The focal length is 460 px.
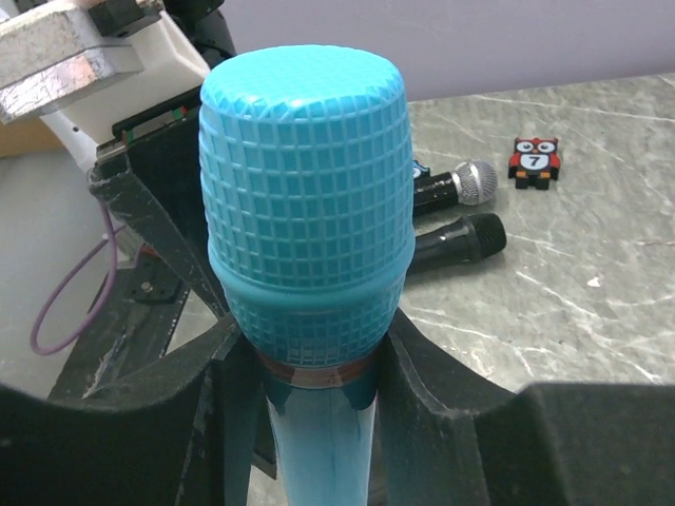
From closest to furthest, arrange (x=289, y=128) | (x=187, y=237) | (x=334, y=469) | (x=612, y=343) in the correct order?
1. (x=289, y=128)
2. (x=334, y=469)
3. (x=187, y=237)
4. (x=612, y=343)

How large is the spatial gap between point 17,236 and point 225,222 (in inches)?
29.91

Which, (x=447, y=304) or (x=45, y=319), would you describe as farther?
(x=45, y=319)

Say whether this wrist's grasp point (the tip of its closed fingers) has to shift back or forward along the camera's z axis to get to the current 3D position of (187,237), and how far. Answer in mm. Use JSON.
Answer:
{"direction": "forward", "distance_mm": 62}

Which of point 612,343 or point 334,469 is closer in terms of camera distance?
point 334,469

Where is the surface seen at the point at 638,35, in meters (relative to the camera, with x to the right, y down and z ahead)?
(0.399, -0.288, 0.598)

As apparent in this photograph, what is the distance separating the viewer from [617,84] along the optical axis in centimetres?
59.5

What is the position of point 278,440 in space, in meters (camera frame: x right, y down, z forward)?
(-0.017, 0.056, 0.136)

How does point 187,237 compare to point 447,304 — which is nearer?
point 187,237

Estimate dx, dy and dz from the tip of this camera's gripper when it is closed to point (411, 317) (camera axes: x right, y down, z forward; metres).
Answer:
(0.079, 0.046, 0.303)

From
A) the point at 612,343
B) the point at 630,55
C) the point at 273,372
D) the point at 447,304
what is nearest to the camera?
the point at 273,372

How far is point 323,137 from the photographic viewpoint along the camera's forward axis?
0.072 metres

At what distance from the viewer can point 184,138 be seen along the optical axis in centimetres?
19.5

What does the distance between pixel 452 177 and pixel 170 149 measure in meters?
0.363

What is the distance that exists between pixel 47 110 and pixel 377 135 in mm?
128

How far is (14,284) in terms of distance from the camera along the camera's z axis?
61.8cm

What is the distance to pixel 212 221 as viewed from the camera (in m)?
0.088

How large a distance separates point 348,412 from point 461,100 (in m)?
0.613

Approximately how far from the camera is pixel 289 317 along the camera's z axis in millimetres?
92

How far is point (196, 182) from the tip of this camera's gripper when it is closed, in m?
0.103

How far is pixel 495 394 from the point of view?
0.242ft

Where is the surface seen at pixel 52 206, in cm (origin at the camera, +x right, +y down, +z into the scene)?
(-44.9, -7.4, 71.4)

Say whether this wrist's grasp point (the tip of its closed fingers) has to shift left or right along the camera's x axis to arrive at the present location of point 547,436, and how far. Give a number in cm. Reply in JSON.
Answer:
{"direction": "right", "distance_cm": 2.1}

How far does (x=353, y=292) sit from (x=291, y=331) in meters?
0.017

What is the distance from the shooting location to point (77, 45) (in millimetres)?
137

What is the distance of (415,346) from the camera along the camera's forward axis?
99 mm

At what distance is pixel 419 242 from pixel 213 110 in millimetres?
400
